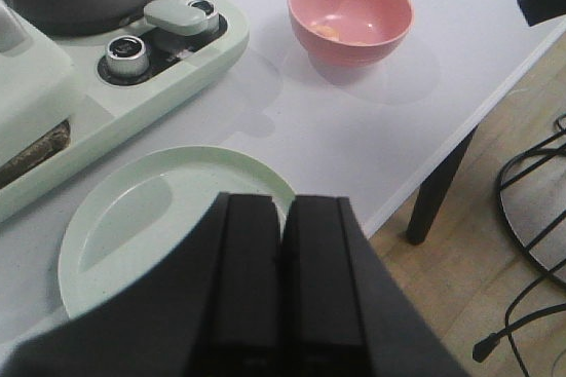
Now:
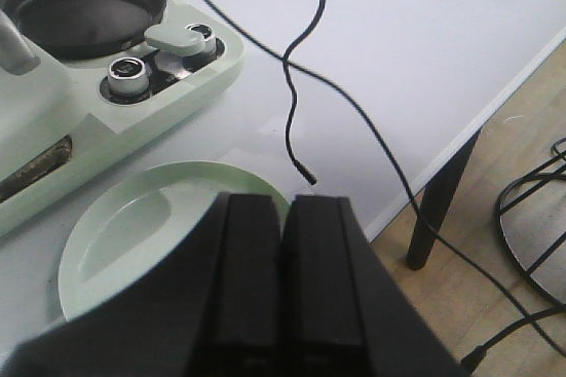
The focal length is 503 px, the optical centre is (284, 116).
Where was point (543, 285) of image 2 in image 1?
[542, 261]
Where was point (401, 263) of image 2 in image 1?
[401, 239]
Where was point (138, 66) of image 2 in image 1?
[137, 45]
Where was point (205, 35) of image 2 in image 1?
[207, 12]
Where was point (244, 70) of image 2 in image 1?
[248, 48]
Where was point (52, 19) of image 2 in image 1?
out of view
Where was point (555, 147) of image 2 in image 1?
[558, 122]
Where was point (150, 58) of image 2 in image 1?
[149, 35]
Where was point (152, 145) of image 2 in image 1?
[153, 127]
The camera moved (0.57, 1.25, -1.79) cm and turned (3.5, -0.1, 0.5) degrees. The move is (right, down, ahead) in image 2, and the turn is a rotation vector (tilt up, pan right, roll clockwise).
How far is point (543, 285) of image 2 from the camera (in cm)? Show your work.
In image 1: (542, 261)
Lens distortion: small
Without the rotation = (542, 261) rotated by (-3.5, 0.1, -0.5) degrees = (550, 293)
Parallax in y = 293 - 285 = 8 px, too small to triangulate
Depth by eye ≈ 129.2 cm
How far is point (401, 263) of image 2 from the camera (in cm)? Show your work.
In image 1: (401, 239)
Lens distortion: small
Without the rotation = (401, 239) rotated by (-3.5, 0.1, -0.5) degrees = (405, 271)
Parallax in y = 271 - 263 = 8 px, too small to triangulate
Depth by eye ≈ 130.7 cm
